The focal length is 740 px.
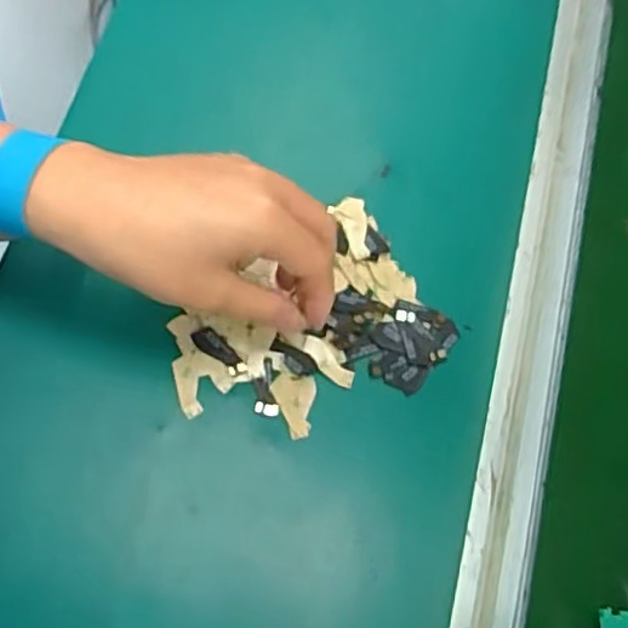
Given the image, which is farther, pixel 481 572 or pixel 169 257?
pixel 481 572

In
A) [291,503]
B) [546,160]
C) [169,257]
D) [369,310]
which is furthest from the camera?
[291,503]

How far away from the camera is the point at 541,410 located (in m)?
0.452

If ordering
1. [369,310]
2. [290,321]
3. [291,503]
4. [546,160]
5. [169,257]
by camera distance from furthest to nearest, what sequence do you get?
[291,503], [546,160], [369,310], [290,321], [169,257]

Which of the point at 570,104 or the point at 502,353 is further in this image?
the point at 570,104

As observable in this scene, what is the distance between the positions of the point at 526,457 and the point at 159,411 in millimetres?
539

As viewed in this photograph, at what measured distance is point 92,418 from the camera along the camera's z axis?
2.769ft

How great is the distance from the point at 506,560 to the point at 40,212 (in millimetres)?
307

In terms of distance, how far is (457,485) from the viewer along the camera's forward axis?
2.558ft

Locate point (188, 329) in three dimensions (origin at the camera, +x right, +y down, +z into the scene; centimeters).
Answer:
(-7.3, 0.9, 43.0)

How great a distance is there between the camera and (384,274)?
46.1 centimetres

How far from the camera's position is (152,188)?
0.331 meters

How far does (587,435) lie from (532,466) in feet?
0.207

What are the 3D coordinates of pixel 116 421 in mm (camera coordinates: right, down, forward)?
(-230, 126, 860)

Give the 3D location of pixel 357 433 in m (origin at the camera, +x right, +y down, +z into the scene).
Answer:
(0.050, 0.138, 0.842)

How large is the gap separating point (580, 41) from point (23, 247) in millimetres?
424

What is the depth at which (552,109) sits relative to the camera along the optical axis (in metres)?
0.532

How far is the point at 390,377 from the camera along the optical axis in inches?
17.38

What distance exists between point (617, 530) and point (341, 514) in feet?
1.250

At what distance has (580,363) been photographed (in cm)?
49.1

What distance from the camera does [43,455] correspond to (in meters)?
0.815

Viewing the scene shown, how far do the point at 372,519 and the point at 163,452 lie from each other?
0.833 feet

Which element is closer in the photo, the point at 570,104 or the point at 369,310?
the point at 369,310
